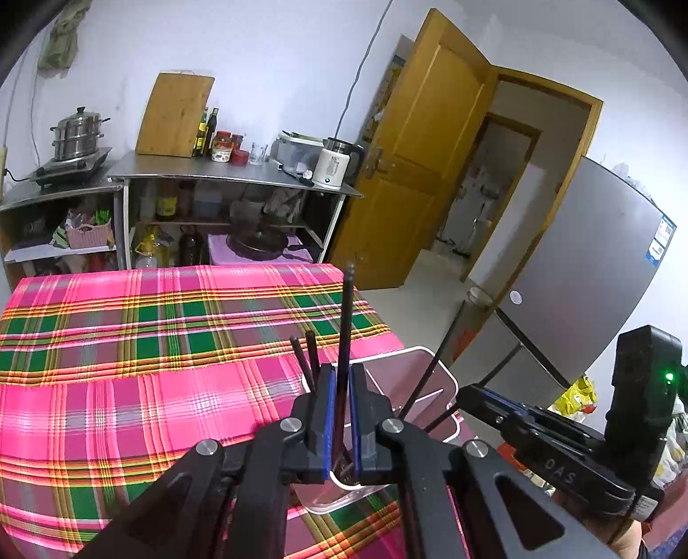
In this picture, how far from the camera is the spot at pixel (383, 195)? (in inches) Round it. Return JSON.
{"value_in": 61}

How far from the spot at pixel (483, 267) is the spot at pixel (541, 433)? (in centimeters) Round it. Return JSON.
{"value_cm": 311}

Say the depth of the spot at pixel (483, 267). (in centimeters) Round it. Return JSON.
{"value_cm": 283}

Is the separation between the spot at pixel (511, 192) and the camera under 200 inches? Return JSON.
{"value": true}

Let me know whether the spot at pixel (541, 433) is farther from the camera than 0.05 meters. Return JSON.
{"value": true}

